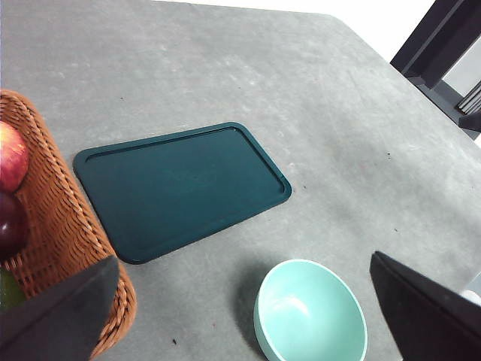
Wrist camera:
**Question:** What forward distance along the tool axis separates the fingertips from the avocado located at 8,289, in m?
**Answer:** 0.111

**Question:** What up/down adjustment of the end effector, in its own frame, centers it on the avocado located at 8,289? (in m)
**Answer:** 0.099 down

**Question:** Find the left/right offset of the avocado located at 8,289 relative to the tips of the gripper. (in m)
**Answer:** 0.183 left

